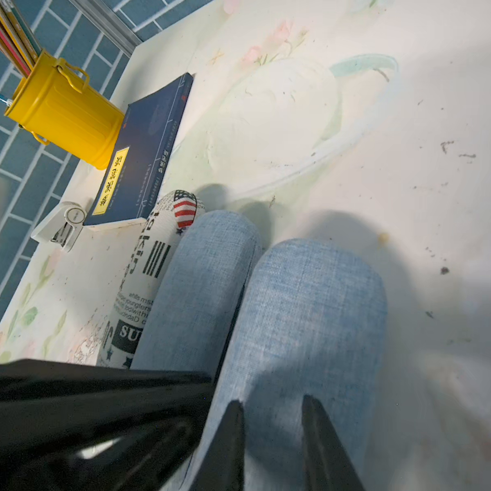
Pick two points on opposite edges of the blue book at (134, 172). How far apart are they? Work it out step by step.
Real size ≈ 18.9 cm
Opposite edges: (114, 226), (168, 84)
Size in the image = √((168 - 114)² + (226 - 84)²) = 152 px
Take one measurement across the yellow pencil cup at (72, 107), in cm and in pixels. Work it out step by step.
Real size ≈ 9.2 cm
Opposite edges: (53, 142), (89, 79)
Size in the image = √((89 - 53)² + (142 - 79)²) = 73 px
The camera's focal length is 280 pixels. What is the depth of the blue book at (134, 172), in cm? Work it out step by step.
Depth = focal length × real size / size in the image = 280 × 18.9 / 152 = 34.8 cm
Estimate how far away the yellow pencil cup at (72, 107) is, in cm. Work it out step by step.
Depth = focal length × real size / size in the image = 280 × 9.2 / 73 = 35.3 cm
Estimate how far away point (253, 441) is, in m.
0.091
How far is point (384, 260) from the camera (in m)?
0.143
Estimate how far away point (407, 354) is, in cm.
12.4
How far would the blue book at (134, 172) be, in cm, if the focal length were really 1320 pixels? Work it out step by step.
Depth = focal length × real size / size in the image = 1320 × 18.9 / 152 = 164.1 cm
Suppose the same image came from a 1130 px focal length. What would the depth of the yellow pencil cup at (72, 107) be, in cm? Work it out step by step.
Depth = focal length × real size / size in the image = 1130 × 9.2 / 73 = 142.4 cm
